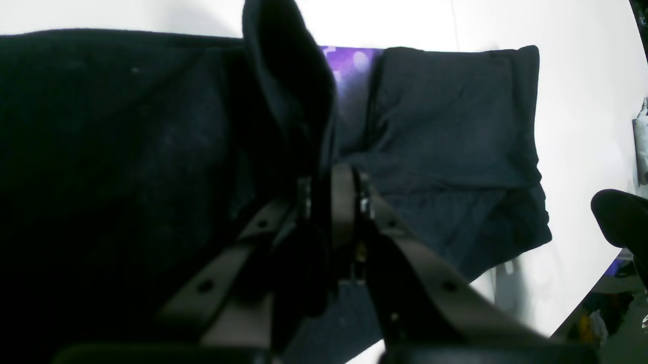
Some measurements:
Pixel (453, 34) is how far from the camera? Round it. Write numbers in words.
twenty-four centimetres
Find which of pixel (57, 100) and pixel (502, 45) lies farther from the camera.
pixel (502, 45)
Pixel (554, 306) — depth? Round it. Write numbers in words.
thirty-five centimetres
What's the distance from my viewpoint to pixel (205, 88)? Round it. Write numbers in words.
thirteen centimetres
Depth estimate for pixel (360, 154), please. Round it. Write numbers in words.
eighteen centimetres
So how far is pixel (57, 100) from pixel (554, 306)? Round it. Write numbers in words.
fifty-one centimetres
